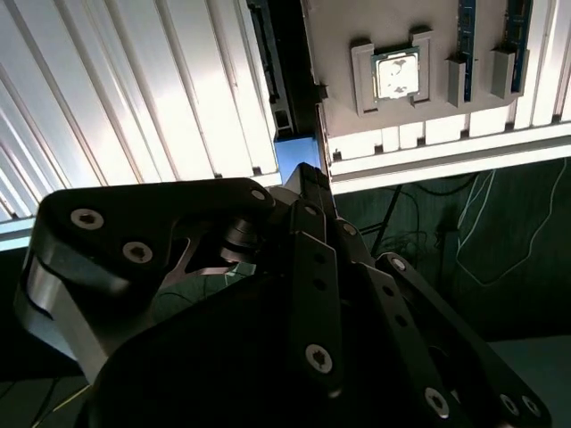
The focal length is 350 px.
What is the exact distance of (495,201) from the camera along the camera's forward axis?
1.316 metres

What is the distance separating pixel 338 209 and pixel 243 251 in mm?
1236

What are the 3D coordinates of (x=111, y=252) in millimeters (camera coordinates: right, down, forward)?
(-34, 8, 70)

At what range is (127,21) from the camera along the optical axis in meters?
0.285

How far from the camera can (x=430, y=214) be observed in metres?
1.342

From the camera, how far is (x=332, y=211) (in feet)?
0.440

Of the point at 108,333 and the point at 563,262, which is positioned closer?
the point at 108,333

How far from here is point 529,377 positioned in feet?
5.093

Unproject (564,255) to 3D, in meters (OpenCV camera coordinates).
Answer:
(1.167, 0.179, 1.454)

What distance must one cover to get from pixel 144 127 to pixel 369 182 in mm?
225

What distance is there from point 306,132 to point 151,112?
211 mm

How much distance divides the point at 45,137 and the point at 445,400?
0.393 metres

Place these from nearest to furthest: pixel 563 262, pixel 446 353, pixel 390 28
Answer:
pixel 446 353 → pixel 390 28 → pixel 563 262

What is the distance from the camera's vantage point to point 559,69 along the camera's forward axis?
0.295 m

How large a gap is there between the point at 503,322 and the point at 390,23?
181.0 cm

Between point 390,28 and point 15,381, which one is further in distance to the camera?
point 15,381

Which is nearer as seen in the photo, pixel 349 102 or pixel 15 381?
pixel 349 102

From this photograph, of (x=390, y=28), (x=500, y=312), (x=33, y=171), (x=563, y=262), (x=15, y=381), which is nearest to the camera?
(x=390, y=28)

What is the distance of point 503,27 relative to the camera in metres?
0.274

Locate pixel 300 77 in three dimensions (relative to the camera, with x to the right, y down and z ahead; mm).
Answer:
(7, -60, 156)

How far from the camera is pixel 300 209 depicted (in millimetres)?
117

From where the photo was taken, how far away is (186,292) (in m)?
1.564

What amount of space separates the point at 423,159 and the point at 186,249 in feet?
0.996
